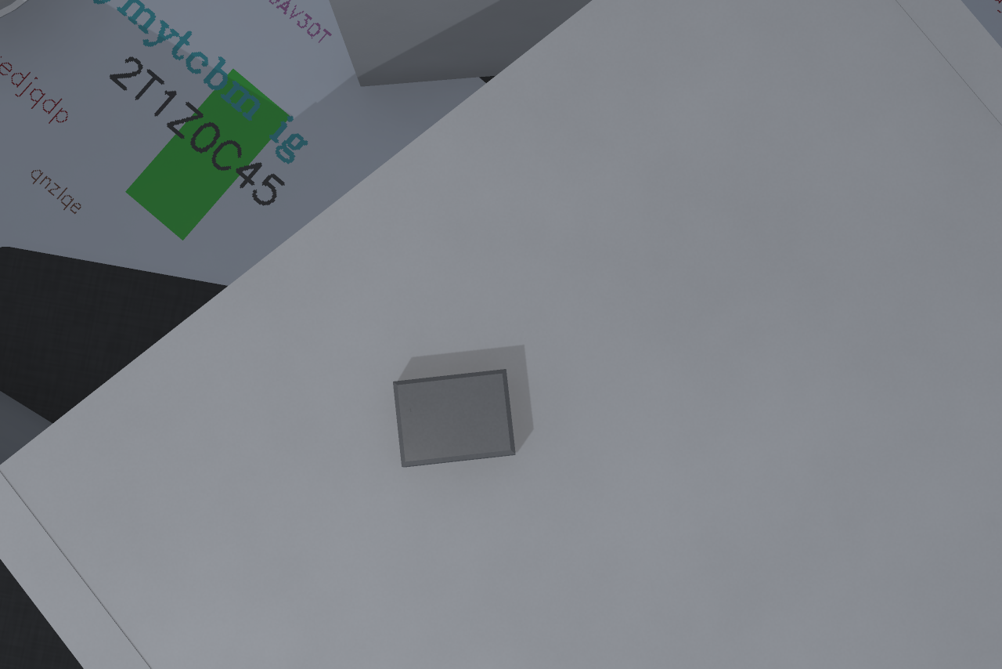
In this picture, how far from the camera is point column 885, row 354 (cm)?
50.3 centimetres
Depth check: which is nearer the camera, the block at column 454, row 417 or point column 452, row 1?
the block at column 454, row 417
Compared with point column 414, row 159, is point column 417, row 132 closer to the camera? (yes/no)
no
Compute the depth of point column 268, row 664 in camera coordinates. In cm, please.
49.6 centimetres
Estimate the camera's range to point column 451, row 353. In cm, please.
50.4 centimetres
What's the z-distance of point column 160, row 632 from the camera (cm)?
49.7 centimetres
